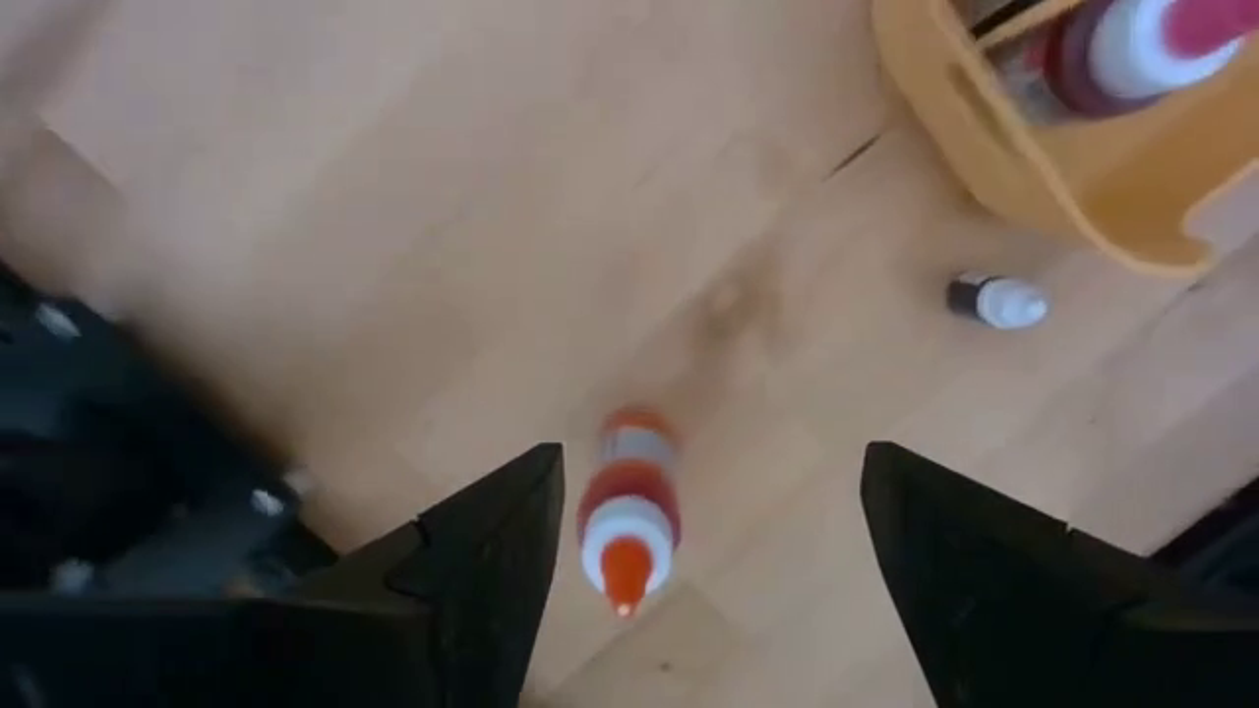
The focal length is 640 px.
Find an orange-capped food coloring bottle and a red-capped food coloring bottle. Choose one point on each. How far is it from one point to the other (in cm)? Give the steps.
Orange-capped food coloring bottle: at (626, 510), depth ≈ 19.3 cm
Red-capped food coloring bottle: at (1094, 65), depth ≈ 16.9 cm
Offset in the image plane ≈ 17.7 cm
Depth offset = 19.3 - 16.9 = 2.4 cm
Total distance = √(offset in the image plane² + depth offset²) = √(17.7² + 2.4²) = 17.9 cm
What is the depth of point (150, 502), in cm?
25.7
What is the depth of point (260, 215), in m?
0.265
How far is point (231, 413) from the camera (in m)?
0.286
